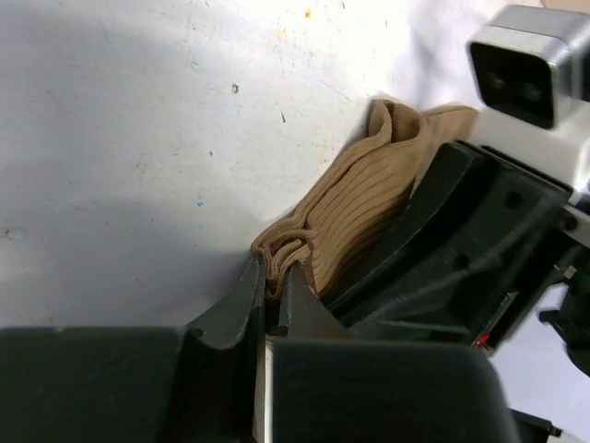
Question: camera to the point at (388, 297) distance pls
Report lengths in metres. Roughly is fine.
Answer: 0.16 metres

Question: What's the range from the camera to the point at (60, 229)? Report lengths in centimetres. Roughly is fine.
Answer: 9 centimetres

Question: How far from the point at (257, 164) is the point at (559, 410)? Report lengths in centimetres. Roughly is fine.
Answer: 76 centimetres

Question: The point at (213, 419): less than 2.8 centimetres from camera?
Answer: no

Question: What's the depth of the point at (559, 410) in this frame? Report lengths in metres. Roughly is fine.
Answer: 0.62 metres

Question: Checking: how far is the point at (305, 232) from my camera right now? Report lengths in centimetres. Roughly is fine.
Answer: 16 centimetres

